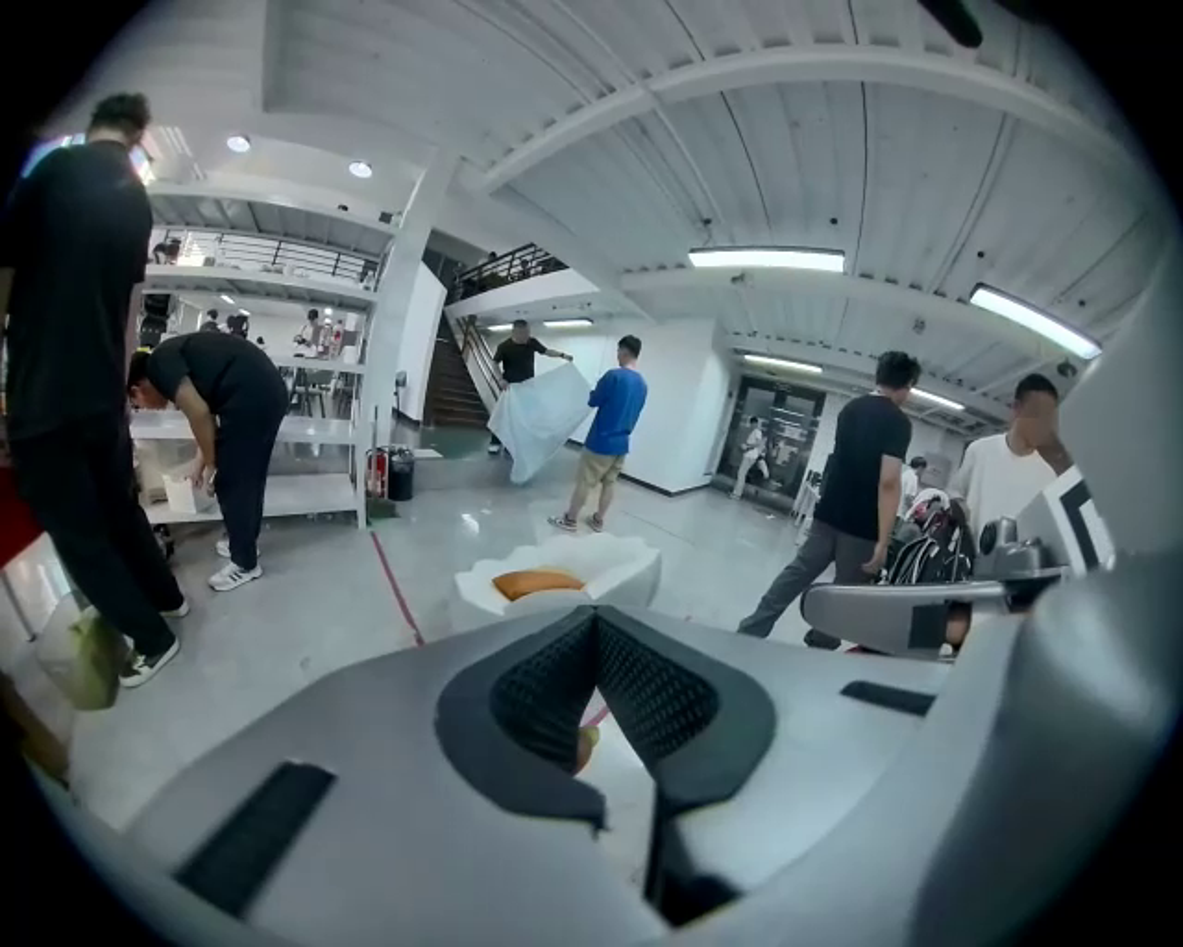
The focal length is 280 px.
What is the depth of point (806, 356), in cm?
334.2
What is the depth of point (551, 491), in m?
3.13
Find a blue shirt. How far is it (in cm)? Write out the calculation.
Pixel: (621, 389)
Endpoints: (599, 451), (628, 368)
Size in the image = √((628 − 599)² + (451 − 368)²) = 88 px
Real size ≈ 73.5 cm
Distance = focal length × real size / size in the image = 280 × 73.5 / 88 = 233.9 cm
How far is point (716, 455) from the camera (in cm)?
549.0
